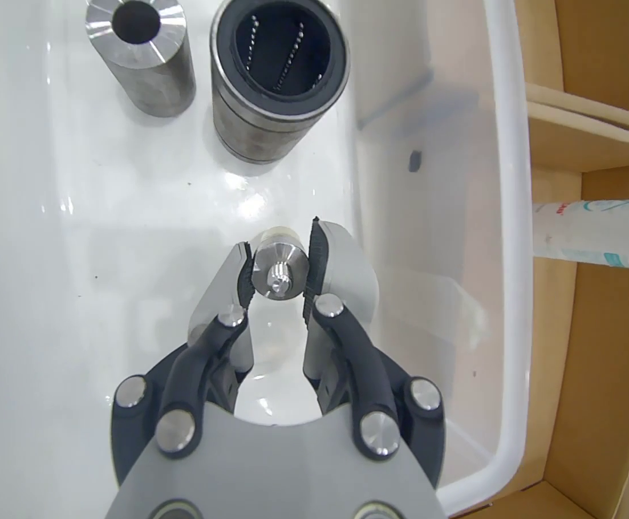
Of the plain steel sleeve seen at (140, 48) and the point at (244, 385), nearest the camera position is the plain steel sleeve seen at (140, 48).
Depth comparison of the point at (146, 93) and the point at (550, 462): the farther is the point at (550, 462).
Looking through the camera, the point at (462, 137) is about 10.4 centimetres away.
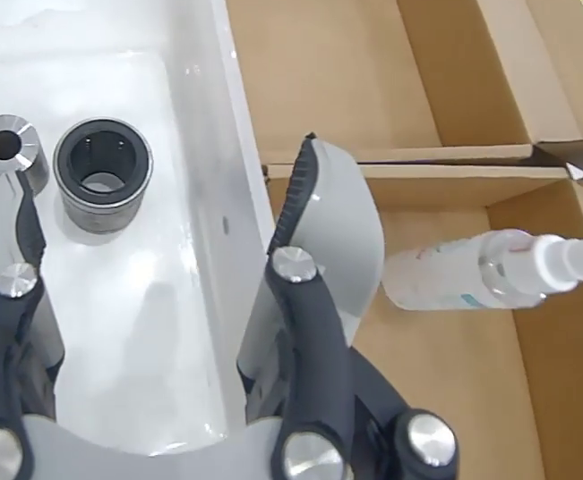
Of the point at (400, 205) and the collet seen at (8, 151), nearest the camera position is the collet seen at (8, 151).
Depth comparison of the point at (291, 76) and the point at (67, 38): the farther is the point at (291, 76).
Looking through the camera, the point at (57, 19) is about 23.3 centimetres away.
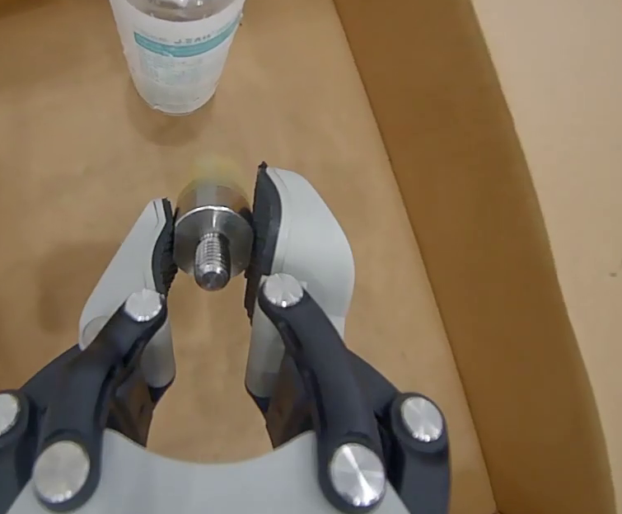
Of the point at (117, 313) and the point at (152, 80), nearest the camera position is the point at (117, 313).
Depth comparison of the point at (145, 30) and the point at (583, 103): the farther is the point at (583, 103).
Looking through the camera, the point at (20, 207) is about 14.7 centimetres away.
